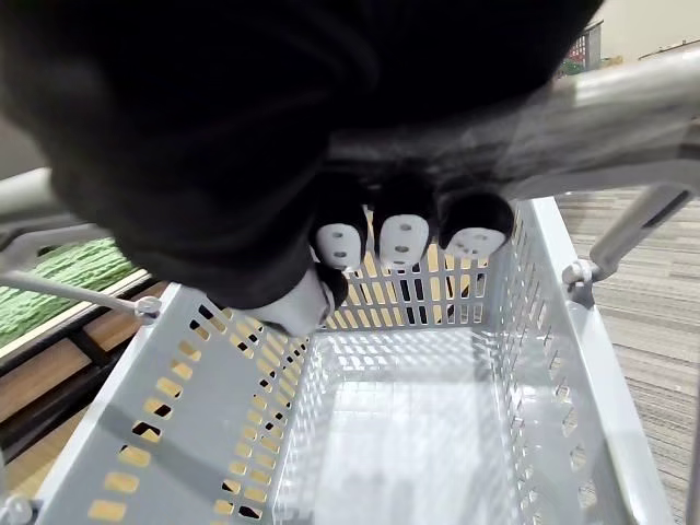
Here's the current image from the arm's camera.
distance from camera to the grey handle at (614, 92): 0.05 meters.
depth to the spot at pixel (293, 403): 0.36 meters.
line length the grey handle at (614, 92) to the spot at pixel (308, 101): 0.05 meters.
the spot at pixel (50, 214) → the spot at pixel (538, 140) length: 0.11 meters.
